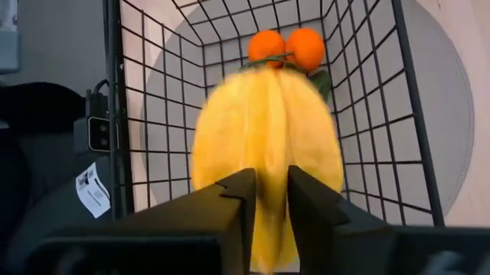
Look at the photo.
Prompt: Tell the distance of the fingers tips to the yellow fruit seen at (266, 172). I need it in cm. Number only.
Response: 1.1

